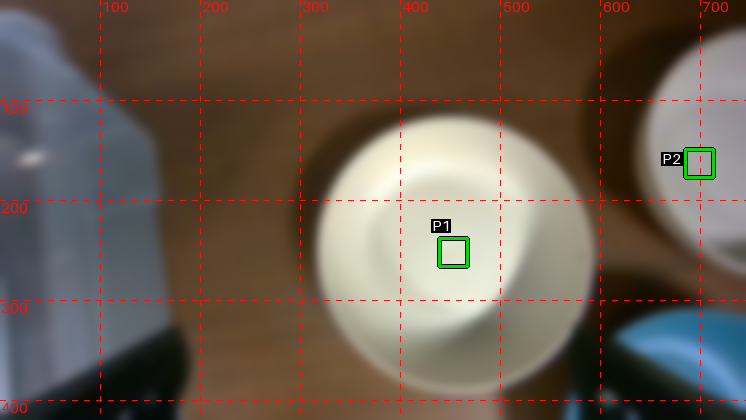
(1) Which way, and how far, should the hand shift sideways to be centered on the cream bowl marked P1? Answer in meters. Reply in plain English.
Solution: The horizontal offset in the image from the tool tip to the cream bowl marked P1 is 0.071 m right.
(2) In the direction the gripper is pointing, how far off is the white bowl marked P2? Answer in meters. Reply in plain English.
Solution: The forward distance from the fingertips along the approach axis to the white bowl marked P2 is 0.249 m.
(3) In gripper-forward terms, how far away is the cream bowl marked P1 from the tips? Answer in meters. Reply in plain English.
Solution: Along the gripper's pointing direction, the cream bowl marked P1 lies ahead of the fingertips by 0.209 m.
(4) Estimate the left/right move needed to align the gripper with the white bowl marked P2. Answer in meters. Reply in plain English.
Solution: Lining my fingers up with the white bowl marked P2 takes a sideways move of 0.291 m right.
